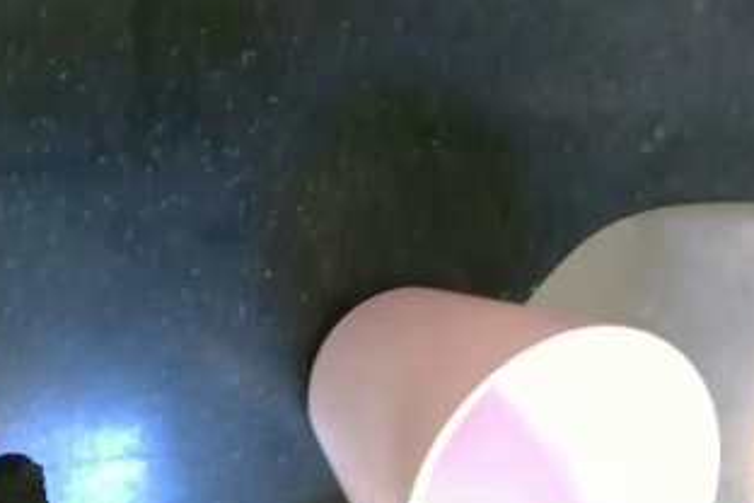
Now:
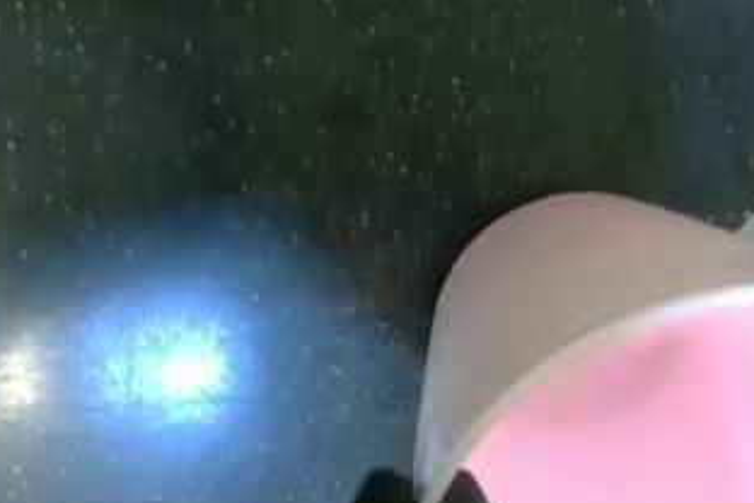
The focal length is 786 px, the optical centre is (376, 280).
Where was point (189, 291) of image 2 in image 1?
[113, 374]
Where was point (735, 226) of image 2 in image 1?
[524, 299]
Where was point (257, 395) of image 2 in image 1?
[170, 449]
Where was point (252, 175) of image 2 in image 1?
[156, 285]
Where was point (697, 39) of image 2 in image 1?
[475, 167]
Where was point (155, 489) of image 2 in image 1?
out of view
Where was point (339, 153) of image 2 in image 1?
[219, 266]
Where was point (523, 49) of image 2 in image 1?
[348, 184]
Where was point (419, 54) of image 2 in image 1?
[272, 192]
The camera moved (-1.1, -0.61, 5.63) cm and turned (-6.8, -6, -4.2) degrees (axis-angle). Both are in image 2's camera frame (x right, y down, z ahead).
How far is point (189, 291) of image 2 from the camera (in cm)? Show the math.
Match in image 1: (113, 374)
Lens distortion: small
With the camera's turn undone = (113, 374) rotated by (6.8, 6, 4.2) degrees = (200, 263)
Disparity in y = 263 - 291 = -28 px
Pixels from centre = 263 - 280 = -17 px
Depth = (focal length × move down - pixels from centre × move ahead) / disparity = (786 × (-0.61) - (-17) × 5.63) / (-28) = (-479.46 - (-95.71)) / (-28) = -383.75 / (-28) = 13.7 cm
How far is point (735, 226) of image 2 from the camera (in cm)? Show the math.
Match in image 1: (524, 299)
Lens distortion: small
With the camera's turn undone = (524, 299) rotated by (6.8, 6, 4.2) degrees = (614, 219)
Disparity in x = 614 - 735 = -121 px
Pixels from centre = 614 - 376 = 238 px
Depth = (focal length × move right - pixels from centre × move ahead) / disparity = (786 × (-1.1) - 238 × 5.63) / (-121) = (-864.6 - 1339.94) / (-121) = -2204.54 / (-121) = 18.2 cm
